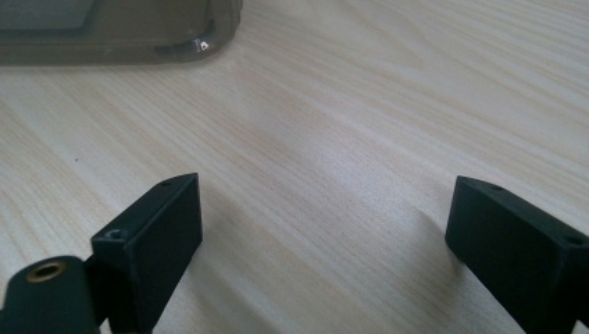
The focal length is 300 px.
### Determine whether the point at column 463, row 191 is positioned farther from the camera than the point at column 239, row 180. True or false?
False

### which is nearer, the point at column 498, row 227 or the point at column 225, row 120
point at column 498, row 227

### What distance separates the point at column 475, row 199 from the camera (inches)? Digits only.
3

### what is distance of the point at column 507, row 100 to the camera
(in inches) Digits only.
5

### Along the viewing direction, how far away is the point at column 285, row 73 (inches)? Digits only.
5

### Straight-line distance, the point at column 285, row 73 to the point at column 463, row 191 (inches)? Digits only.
3

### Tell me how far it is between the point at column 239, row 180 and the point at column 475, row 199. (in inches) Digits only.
3

